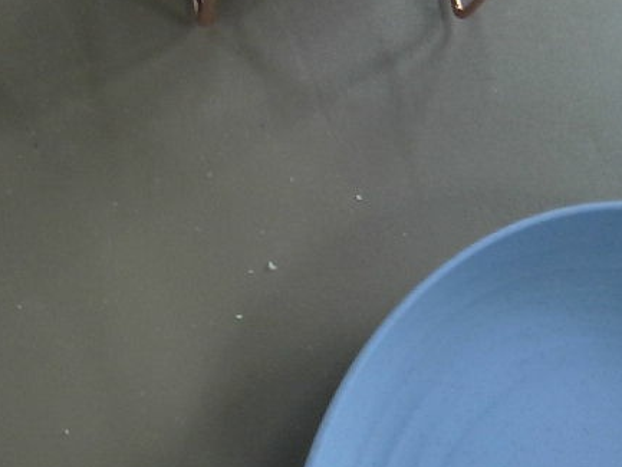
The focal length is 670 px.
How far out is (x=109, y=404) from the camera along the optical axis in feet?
0.59

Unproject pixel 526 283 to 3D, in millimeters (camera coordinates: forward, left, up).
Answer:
(206, -65, -15)

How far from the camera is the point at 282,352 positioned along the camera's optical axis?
196mm

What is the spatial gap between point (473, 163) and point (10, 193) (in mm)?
146

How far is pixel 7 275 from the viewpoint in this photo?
180mm

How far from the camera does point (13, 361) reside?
6.89 inches

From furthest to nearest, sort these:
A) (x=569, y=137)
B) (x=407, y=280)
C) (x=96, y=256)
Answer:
1. (x=569, y=137)
2. (x=407, y=280)
3. (x=96, y=256)

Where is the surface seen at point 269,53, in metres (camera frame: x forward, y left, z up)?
(0.217, 0.014, 0.058)

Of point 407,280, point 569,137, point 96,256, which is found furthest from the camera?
point 569,137

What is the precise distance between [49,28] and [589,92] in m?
0.18

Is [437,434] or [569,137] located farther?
[569,137]

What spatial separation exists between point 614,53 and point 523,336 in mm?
117

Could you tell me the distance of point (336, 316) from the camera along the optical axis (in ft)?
0.67

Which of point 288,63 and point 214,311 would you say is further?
point 288,63

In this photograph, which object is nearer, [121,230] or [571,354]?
[121,230]

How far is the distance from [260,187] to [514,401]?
0.335 ft

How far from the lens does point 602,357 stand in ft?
0.72

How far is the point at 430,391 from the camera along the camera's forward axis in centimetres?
19.6

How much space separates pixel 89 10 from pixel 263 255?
3.62 inches

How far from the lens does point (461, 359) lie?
0.20m

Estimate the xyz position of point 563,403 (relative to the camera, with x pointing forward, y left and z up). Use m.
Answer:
(0.212, -0.079, -0.053)

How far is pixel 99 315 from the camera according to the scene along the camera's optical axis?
18.4cm

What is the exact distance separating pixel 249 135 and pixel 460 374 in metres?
0.10
